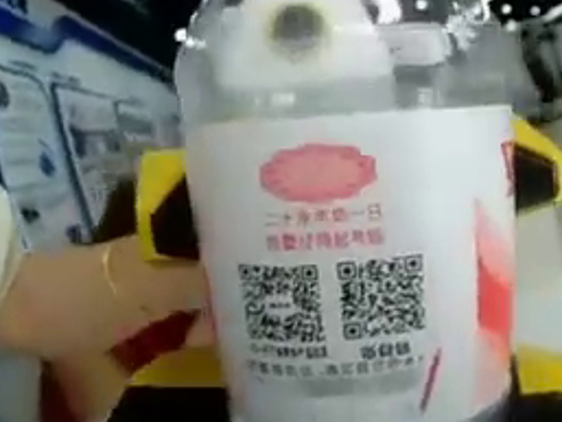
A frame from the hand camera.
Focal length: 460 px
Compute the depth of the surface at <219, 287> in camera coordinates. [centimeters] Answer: 7.6 centimeters.
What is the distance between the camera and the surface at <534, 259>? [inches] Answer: 77.5 inches.
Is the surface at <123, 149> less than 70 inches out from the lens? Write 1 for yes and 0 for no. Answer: 0
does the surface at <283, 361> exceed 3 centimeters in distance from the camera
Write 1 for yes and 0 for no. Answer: 1
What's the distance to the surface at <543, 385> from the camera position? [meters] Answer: 0.079 meters.
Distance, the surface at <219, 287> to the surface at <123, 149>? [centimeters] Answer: 342.9 centimeters.
